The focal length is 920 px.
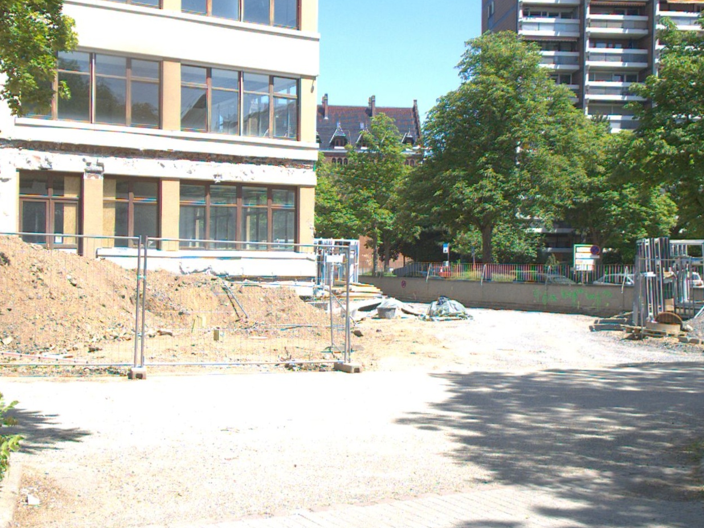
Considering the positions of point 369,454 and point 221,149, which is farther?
point 221,149

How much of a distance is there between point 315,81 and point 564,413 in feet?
92.2

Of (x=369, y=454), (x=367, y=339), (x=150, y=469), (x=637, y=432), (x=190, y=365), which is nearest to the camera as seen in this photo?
(x=150, y=469)

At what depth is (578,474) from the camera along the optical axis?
736cm

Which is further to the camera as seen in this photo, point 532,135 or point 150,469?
point 532,135

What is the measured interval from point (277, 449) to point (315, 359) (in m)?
8.59

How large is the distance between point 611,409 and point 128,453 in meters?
5.98

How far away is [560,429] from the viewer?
32.0ft

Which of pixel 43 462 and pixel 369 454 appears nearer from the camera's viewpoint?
pixel 43 462

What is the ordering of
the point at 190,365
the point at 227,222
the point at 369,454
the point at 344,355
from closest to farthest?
the point at 369,454 → the point at 190,365 → the point at 344,355 → the point at 227,222

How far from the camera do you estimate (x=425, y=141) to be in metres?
50.9

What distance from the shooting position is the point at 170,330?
2063 centimetres

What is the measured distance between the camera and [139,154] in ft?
109

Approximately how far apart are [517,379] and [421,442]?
5.92 metres

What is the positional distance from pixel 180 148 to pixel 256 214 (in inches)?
159

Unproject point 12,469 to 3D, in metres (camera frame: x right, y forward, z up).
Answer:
(-2.48, 6.61, -1.43)

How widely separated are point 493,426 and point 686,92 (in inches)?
1202

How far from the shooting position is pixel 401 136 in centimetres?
5753

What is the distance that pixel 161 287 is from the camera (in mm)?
23404

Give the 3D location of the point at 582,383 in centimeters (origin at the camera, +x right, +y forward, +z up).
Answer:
(348, 1405, -171)

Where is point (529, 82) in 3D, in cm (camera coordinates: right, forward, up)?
(871, 4567, 846)

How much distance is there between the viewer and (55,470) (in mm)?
6965

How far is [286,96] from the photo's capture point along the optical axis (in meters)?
36.7
